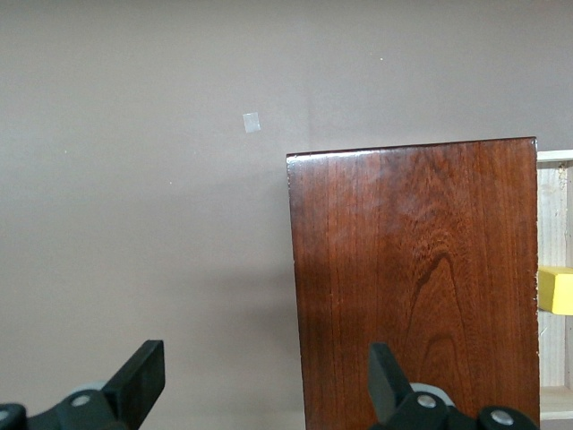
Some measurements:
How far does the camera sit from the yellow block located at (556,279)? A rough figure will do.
40 cm.
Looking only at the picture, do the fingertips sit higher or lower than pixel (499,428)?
Higher.
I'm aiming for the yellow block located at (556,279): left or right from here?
Right.
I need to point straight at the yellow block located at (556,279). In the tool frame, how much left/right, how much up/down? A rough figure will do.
Right by 32 cm, down by 3 cm.
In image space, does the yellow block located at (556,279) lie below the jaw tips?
No.
